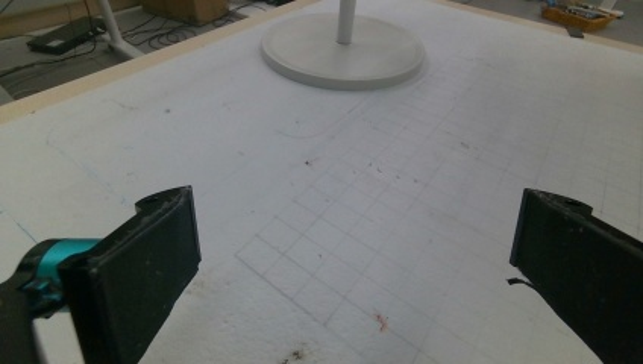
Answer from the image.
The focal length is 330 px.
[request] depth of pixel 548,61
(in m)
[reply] about 0.462 m
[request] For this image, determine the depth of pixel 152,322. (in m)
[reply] about 0.068 m
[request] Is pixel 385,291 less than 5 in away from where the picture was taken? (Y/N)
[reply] N
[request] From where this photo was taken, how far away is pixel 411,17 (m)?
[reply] about 0.564 m
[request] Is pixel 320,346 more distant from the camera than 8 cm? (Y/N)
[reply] Y
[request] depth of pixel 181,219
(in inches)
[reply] about 3.1 in
